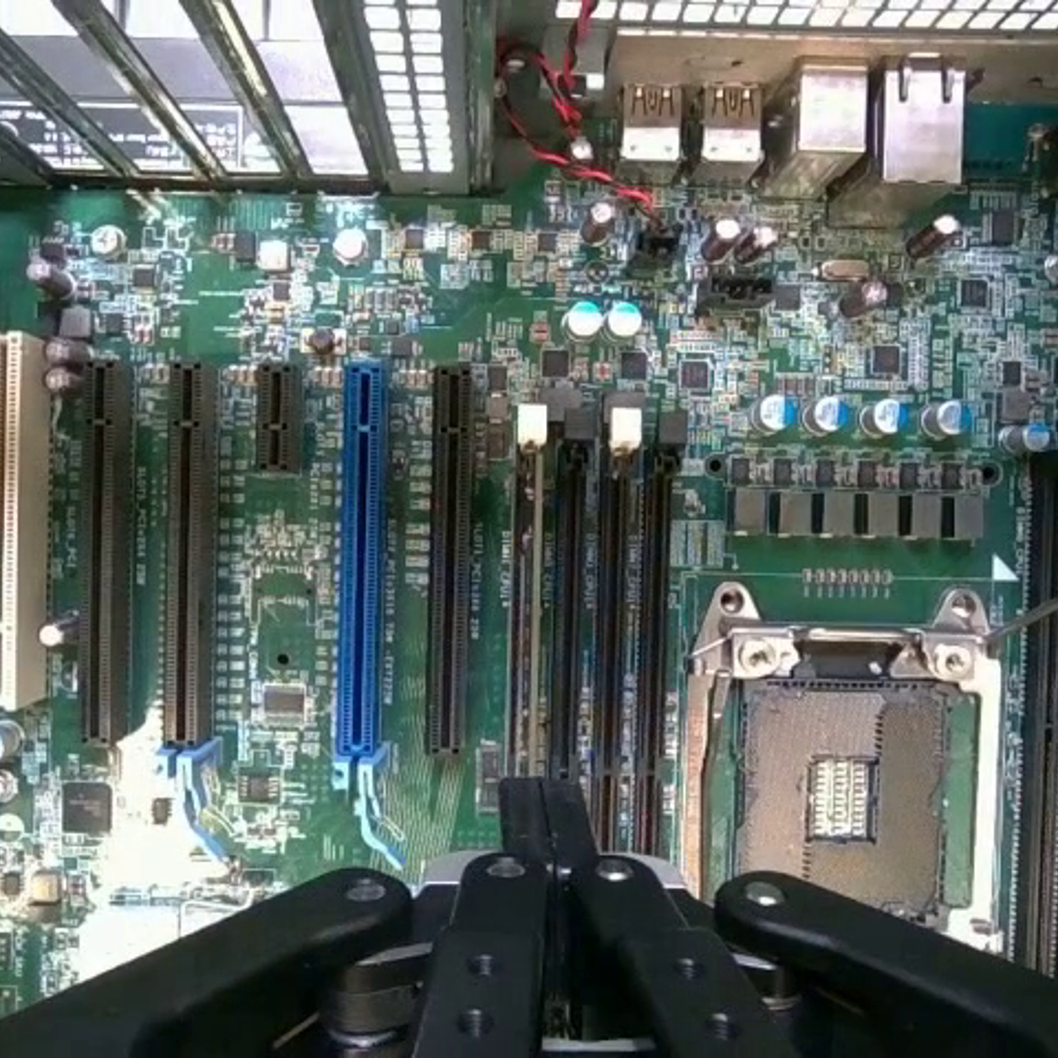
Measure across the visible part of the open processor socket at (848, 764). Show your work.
Physical span ≈ 7.7 cm
Endpoints: (683, 760), (998, 769)
Span in pixels = √((998 - 683)² + (769 - 760)²) = 315 px
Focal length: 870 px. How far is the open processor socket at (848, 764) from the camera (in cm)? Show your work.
Distance from the camera = focal length × physical span / span in pixels = 870 × 7.7 / 315 = 21.3 cm
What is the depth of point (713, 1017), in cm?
7.5
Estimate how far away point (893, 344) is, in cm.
20.7
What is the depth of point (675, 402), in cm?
20.8
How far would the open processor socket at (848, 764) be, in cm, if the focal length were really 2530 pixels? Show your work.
Distance from the camera = focal length × physical span / span in pixels = 2530 × 7.7 / 315 = 61.8 cm
